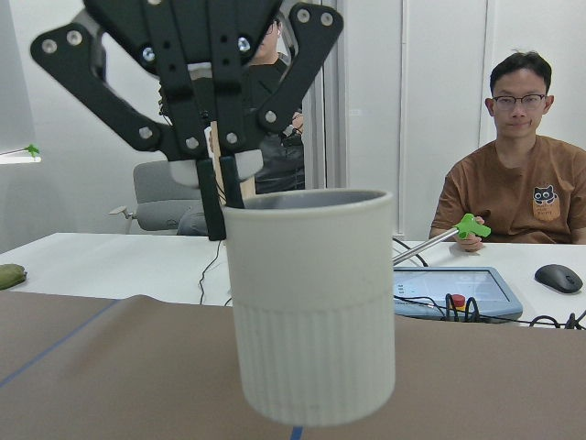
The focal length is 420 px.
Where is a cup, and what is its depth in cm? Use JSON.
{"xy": [309, 251], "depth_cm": 13.9}
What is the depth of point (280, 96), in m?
0.160
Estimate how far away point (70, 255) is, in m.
1.384
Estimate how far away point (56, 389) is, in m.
0.532
